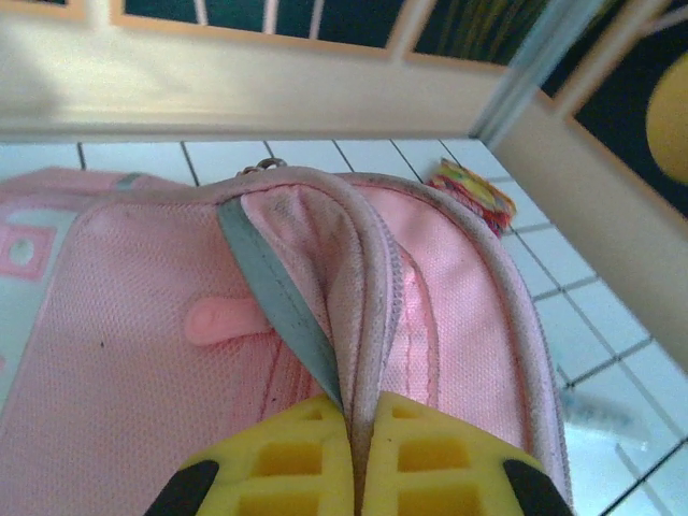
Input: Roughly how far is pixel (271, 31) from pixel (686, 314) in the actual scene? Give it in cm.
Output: 63
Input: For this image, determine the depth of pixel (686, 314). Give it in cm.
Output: 56
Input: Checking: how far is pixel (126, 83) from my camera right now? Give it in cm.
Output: 43
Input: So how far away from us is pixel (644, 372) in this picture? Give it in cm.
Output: 50
